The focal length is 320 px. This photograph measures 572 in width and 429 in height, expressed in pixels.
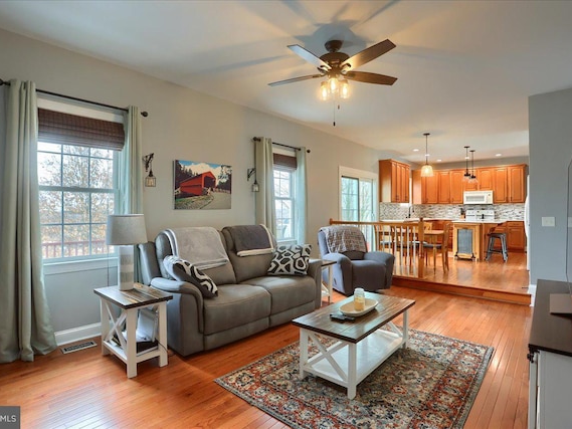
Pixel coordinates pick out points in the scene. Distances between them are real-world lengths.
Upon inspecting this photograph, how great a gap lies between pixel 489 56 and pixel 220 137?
299cm

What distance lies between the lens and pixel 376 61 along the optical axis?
3158mm

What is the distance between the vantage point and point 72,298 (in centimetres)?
293

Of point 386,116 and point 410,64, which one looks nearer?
point 410,64

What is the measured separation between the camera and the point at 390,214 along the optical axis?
841 cm

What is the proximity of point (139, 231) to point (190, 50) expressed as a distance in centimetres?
169

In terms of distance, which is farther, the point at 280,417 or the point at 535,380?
the point at 280,417

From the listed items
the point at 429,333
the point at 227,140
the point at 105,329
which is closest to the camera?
the point at 105,329

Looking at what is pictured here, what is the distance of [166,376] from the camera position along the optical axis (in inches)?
94.2

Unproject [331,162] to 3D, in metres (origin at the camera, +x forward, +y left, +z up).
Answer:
(6.21, -0.86, 1.00)

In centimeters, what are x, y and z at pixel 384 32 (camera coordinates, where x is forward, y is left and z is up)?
(263, -79, 146)

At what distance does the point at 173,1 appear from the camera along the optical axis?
86.8 inches

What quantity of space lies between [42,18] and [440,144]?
707 centimetres

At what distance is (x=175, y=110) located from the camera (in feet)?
12.0

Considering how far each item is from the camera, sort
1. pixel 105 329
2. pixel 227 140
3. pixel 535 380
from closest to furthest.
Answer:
pixel 535 380, pixel 105 329, pixel 227 140

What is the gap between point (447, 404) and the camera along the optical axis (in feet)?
6.92

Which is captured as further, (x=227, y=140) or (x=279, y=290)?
(x=227, y=140)

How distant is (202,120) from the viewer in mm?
3949

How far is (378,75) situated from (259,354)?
8.28 ft

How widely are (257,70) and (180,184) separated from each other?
5.00 feet

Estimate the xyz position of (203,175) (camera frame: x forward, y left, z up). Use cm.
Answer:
(396, 103, 49)

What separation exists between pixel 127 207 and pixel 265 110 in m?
2.47

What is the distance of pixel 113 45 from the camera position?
2.79m
